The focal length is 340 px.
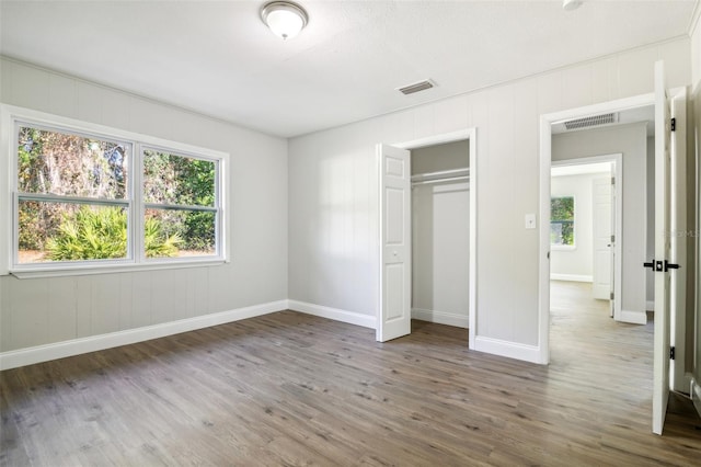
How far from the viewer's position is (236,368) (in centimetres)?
305

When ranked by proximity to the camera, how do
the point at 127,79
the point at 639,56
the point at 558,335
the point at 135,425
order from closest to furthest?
the point at 135,425 → the point at 639,56 → the point at 127,79 → the point at 558,335

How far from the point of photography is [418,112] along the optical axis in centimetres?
404

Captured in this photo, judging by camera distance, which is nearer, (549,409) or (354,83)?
(549,409)

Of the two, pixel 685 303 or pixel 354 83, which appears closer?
pixel 685 303

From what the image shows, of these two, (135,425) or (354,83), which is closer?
(135,425)

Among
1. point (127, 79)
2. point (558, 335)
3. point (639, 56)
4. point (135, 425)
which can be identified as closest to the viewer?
point (135, 425)

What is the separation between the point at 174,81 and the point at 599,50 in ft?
12.8

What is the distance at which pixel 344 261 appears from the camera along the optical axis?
4.81 m

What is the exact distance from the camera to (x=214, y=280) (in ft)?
14.9

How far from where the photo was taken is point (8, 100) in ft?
9.91

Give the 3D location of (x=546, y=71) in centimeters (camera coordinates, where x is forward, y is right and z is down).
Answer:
(315, 182, -151)

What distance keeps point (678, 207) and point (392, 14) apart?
251 cm

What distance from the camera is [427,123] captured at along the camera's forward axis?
396cm

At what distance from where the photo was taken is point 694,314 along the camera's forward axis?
250cm

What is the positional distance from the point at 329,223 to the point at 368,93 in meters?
1.95

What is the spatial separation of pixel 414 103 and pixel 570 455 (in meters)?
3.50

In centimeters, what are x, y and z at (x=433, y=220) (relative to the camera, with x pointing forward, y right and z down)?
(474, 116, -18)

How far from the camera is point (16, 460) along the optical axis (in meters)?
1.81

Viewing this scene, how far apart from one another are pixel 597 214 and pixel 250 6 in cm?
680

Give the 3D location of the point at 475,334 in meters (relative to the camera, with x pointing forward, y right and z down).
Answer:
(3.54, 1.32, 1.06)

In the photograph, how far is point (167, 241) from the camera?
4160mm

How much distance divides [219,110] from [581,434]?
15.3 feet
